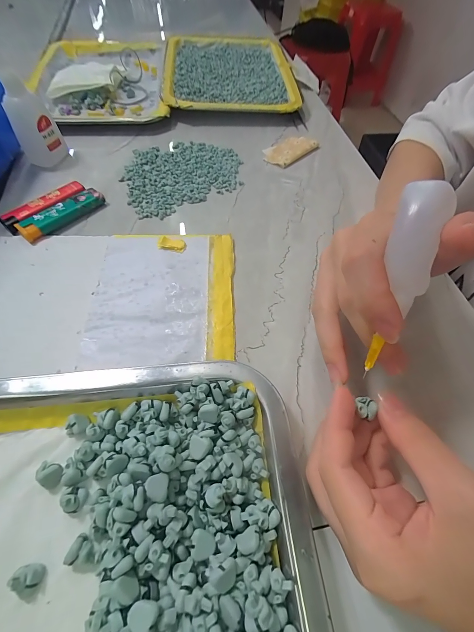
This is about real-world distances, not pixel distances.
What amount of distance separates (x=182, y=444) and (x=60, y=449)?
0.076 metres

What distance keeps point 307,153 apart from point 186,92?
19.7cm

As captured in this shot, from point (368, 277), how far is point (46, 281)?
237 mm

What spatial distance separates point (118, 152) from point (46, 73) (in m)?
0.224

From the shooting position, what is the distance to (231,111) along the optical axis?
0.374 metres

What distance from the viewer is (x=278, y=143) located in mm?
365

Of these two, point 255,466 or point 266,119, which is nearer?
point 255,466

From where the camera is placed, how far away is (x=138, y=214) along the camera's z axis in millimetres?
281

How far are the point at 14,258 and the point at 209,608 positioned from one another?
27.8 cm

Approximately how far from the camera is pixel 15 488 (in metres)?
0.156

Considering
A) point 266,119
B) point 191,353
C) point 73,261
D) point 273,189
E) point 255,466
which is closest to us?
point 255,466

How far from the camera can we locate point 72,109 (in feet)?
1.242

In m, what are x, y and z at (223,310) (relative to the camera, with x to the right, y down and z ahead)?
(-0.011, -0.004, 0.223)

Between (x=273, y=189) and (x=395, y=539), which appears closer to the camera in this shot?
(x=395, y=539)

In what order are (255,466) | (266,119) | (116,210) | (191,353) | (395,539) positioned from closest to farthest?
(395,539), (255,466), (191,353), (116,210), (266,119)

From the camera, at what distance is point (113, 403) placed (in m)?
0.175

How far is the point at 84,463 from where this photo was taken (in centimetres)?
16.1

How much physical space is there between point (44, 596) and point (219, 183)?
33.5cm

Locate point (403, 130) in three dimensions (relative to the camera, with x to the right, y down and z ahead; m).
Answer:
(0.177, -0.197, 0.303)

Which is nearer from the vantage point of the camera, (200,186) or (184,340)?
(184,340)

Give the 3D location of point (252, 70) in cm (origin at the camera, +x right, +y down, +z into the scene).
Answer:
(2.6, -40.6, 47.3)

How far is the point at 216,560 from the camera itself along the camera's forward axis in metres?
0.127

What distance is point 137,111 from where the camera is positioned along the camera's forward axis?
0.388 m
